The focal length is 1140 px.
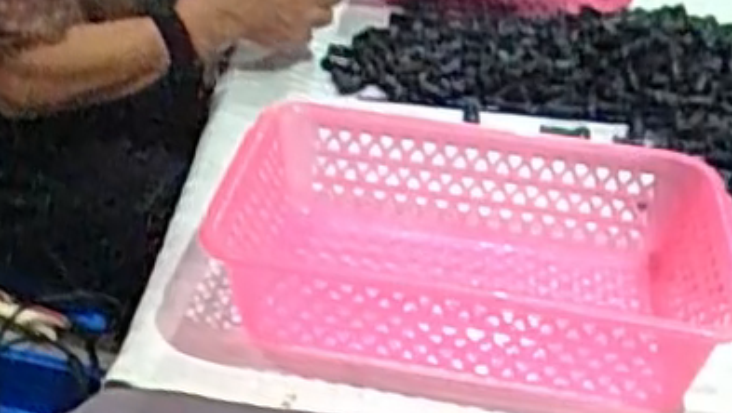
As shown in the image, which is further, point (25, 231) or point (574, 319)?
point (25, 231)

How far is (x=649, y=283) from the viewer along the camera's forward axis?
30.44 inches

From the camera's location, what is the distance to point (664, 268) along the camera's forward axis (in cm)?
77.3

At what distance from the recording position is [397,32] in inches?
44.74

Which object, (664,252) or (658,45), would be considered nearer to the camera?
(664,252)

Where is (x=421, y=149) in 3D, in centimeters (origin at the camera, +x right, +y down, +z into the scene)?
(3.9, -4.0, 81.3)

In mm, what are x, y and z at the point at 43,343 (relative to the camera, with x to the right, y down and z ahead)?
(-310, 132, 1077)

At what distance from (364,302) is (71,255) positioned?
0.524m

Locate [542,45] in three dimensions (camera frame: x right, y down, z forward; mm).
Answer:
(167, -153, 1099)

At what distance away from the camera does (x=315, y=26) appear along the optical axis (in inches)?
42.57

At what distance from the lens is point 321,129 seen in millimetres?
805

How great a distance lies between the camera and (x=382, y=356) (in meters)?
0.675

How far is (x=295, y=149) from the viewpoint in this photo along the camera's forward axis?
0.818 metres

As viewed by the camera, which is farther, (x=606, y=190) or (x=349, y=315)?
(x=606, y=190)

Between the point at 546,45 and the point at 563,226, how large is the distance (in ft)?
1.061

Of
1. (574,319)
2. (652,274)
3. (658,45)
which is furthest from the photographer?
(658,45)

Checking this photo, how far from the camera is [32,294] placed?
1.113 meters

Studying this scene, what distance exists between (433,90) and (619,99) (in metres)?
0.164

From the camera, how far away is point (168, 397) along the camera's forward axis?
2.074ft

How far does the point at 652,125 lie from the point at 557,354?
413mm

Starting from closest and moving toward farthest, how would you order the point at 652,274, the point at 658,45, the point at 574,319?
1. the point at 574,319
2. the point at 652,274
3. the point at 658,45

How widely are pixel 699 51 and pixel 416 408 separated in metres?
0.518

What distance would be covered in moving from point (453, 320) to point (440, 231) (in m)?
0.178
